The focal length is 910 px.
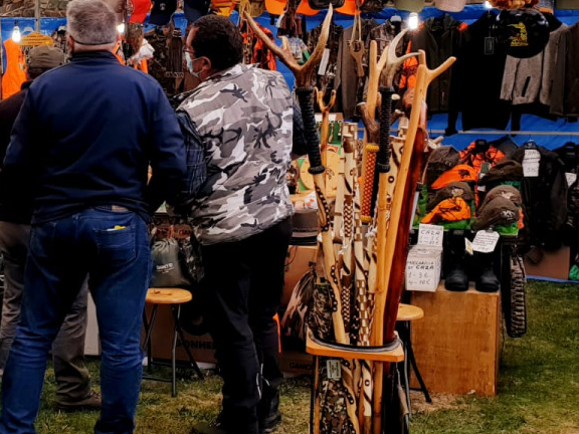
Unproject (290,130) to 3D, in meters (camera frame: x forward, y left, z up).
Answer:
(3.56, 0.00, 0.34)

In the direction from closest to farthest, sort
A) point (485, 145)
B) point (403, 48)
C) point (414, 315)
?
point (414, 315) → point (403, 48) → point (485, 145)

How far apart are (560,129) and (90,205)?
5.65m

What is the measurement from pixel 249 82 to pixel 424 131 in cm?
106

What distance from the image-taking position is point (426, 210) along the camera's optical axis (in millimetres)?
4776

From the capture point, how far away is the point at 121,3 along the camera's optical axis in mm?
5934

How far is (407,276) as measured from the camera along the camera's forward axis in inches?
172

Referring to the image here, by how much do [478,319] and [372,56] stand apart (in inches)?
83.7

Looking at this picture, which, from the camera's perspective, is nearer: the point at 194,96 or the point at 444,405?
the point at 194,96

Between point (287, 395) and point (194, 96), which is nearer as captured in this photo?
point (194, 96)

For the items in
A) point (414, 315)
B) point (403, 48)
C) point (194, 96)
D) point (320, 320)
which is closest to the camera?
point (320, 320)

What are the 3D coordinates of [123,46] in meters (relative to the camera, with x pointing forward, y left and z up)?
(6.50, 1.21, 1.24)

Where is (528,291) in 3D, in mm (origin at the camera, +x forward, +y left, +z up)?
(7081, -1778, -556)

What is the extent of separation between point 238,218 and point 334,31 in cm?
477

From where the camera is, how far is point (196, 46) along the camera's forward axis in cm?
346

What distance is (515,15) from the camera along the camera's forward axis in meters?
7.18

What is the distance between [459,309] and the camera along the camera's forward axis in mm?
4507

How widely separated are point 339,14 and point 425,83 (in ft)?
18.7

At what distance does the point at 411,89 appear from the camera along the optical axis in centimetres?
262

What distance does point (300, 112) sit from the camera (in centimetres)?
362

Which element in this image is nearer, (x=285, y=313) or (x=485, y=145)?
(x=285, y=313)

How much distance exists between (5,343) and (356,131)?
74.2 inches

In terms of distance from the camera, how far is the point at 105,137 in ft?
10.2
